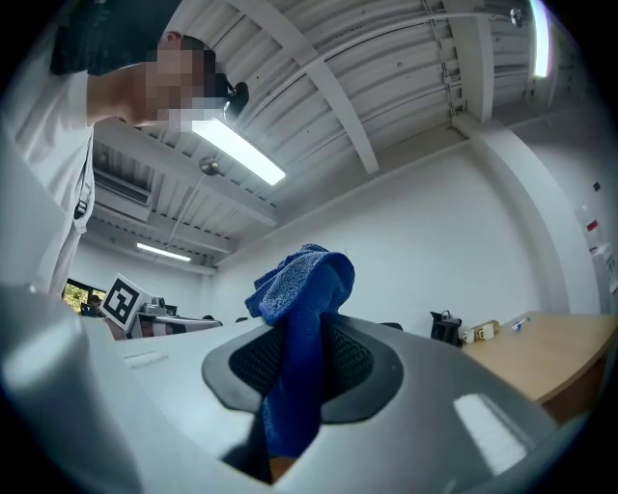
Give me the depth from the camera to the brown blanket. not in frame
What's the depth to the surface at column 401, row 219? 1.25 m
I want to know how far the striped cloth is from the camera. can't see any striped cloth
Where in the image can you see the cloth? column 301, row 328
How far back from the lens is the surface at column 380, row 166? 1.40 m
